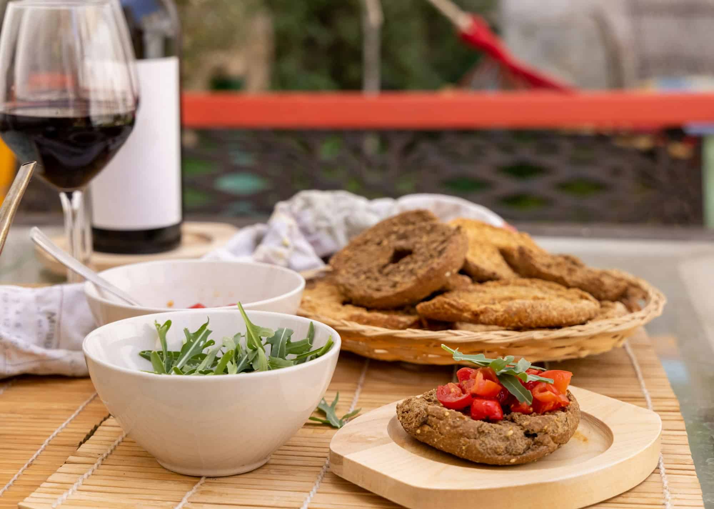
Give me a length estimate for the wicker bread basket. 24.1 centimetres
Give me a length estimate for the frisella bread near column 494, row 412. 10.0 centimetres
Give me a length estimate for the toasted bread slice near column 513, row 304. 12.4 centimetres
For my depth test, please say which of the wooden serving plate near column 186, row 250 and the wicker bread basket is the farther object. the wooden serving plate
